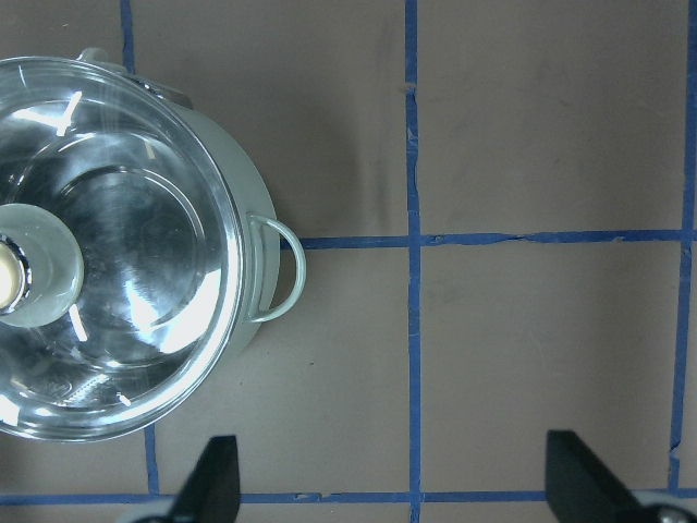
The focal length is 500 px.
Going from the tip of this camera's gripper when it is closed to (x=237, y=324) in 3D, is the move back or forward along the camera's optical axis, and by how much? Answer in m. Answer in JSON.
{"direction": "forward", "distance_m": 0.165}

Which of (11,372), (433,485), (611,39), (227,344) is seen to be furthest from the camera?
(433,485)

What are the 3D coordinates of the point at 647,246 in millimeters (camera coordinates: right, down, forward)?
(253, -10, 436)

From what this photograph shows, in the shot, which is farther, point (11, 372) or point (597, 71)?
point (597, 71)

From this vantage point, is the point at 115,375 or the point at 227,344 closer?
the point at 227,344

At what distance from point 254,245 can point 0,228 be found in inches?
5.35

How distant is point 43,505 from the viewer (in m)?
0.473

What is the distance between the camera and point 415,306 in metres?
0.446

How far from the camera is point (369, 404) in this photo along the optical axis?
0.456 meters

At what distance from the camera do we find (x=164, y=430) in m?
0.462

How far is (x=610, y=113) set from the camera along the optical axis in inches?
16.71

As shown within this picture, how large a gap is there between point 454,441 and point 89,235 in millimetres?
357

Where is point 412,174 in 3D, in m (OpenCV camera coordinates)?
(0.049, -0.072, 0.434)

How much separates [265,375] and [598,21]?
417 mm

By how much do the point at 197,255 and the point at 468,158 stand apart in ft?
0.784

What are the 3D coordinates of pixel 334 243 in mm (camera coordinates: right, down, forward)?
(-18, -13, 441)

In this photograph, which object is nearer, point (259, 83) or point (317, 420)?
point (259, 83)

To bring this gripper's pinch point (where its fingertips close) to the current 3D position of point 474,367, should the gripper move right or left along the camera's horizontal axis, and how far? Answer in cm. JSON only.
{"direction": "right", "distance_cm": 9.6}

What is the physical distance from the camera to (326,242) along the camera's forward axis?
1.448 feet

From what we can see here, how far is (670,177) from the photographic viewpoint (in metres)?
0.429

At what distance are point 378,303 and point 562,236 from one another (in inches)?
6.68

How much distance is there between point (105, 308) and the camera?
1.303 ft

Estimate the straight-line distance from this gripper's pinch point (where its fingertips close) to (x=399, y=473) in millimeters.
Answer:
334

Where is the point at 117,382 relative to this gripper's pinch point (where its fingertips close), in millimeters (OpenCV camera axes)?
(-183, 30, 205)

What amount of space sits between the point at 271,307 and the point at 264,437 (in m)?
0.121

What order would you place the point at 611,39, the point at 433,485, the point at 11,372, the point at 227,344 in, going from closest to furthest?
the point at 227,344, the point at 11,372, the point at 611,39, the point at 433,485

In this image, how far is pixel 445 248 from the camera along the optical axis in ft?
1.443
